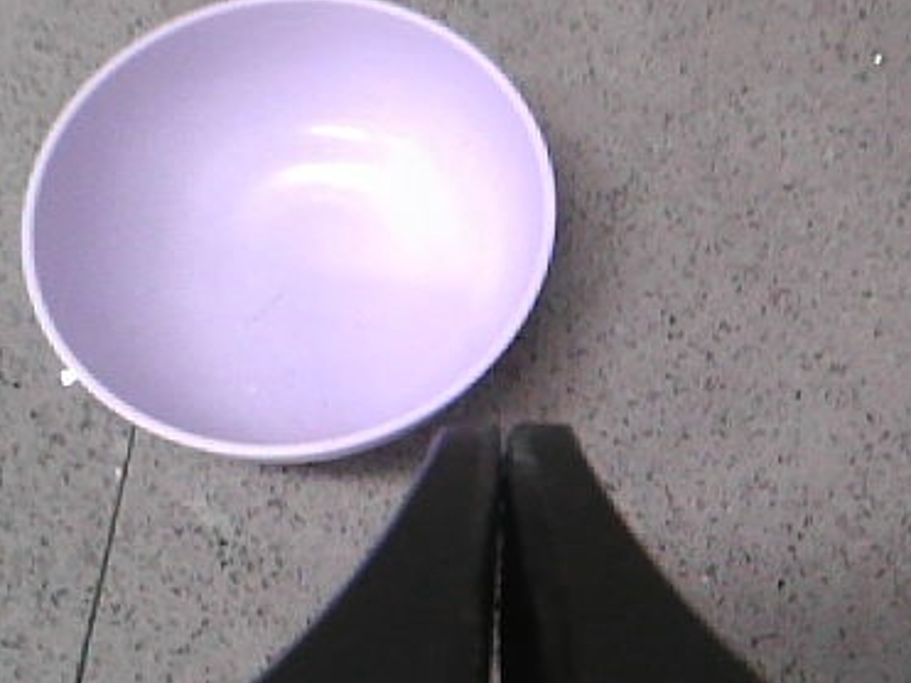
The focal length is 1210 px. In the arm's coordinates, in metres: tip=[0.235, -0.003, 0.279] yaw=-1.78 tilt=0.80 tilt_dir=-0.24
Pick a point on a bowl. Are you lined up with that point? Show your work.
Bowl: pixel (293, 207)
Going straight down, the gripper lands at: (454, 672)
Error right in the picture ≈ -0.052 m
Error up in the picture ≈ 0.127 m
Picture right, in the arm's axes = (cos(yaw), sin(yaw)) = (cos(-1.78), sin(-1.78)) = (-0.208, -0.978)
Picture up, in the arm's axes = (-sin(yaw), cos(yaw)) = (0.978, -0.208)
Move = error right × picture right + error up × picture up = -0.052 × (-0.208, -0.978) + 0.127 × (0.978, -0.208) = (0.135, 0.024) m
New position = tip + move = (0.235, -0.003) + (0.135, 0.024) = (0.370, 0.021) m
Length of the move = √(0.135² + 0.024²) = 0.137 m
Lined up (within 0.02 m)? 0.137 ≥ 0.02, so no
